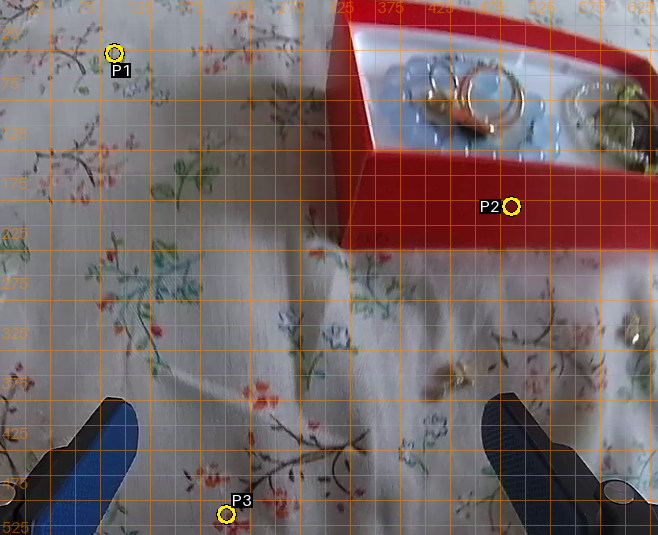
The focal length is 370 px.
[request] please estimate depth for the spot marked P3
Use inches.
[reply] 4.8 in
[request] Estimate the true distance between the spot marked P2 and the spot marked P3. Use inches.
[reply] 5.6 in
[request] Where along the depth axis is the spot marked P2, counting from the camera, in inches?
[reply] 5.9 in
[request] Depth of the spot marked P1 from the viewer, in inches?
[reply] 8.0 in
